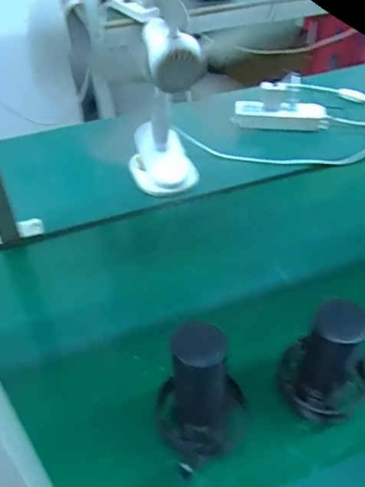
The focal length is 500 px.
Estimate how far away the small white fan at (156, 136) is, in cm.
82.9
